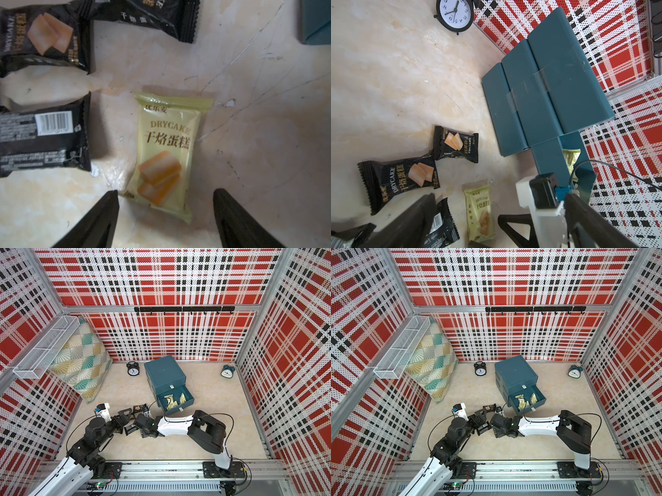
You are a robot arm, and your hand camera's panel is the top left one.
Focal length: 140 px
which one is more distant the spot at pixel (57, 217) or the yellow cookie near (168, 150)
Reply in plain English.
Measured from the camera, the farther of the spot at pixel (57, 217) and the yellow cookie near (168, 150) is the spot at pixel (57, 217).
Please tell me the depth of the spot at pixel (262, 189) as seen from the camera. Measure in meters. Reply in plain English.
The camera is separated from the spot at pixel (262, 189) by 0.10 meters.
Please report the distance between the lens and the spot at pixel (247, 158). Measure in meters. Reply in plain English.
The estimated depth of the spot at pixel (247, 158) from the camera is 0.10 meters.
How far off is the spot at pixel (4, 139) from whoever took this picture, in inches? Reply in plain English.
Relative to the camera, the spot at pixel (4, 139) sits at a depth of 4 inches.
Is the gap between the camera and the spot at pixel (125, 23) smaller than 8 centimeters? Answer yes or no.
no
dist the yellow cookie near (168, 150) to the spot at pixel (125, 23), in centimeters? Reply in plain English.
In the real scene, the yellow cookie near (168, 150) and the spot at pixel (125, 23) are separated by 10 centimeters, point to point.
